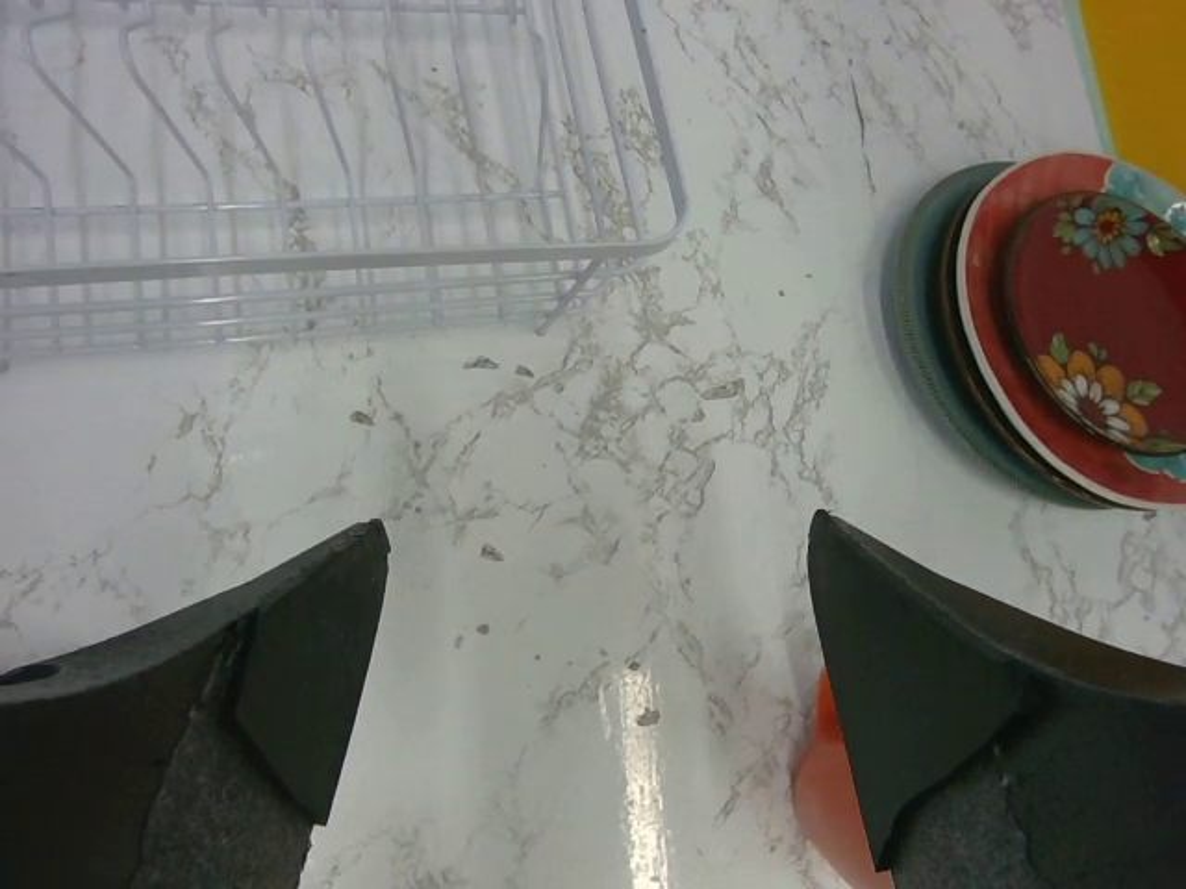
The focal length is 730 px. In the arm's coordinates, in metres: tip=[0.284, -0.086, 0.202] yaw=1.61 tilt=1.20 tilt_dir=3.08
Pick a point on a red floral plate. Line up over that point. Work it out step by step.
Red floral plate: pixel (1094, 267)
Going straight down, the gripper lands at: (493, 615)
Gap right in the picture ~ 0.335 m
Gap up in the picture ~ 0.199 m
Picture right, in the arm's axes = (cos(yaw), sin(yaw)) = (cos(1.61), sin(1.61)) = (-0.039, 0.999)
Picture up, in the arm's axes = (-sin(yaw), cos(yaw)) = (-0.999, -0.039)
Move = gap right * picture right + gap up * picture up = 0.335 * (-0.039, 0.999) + 0.199 * (-0.999, -0.039) = (-0.212, 0.327) m
Target = tip + move = (0.284, -0.086) + (-0.212, 0.327) = (0.072, 0.241) m
Length of the move = sqrt((-0.212)**2 + 0.327**2) = 0.390 m
Lined up before moving (within 0.02 m)? 0.390 >= 0.02, so no
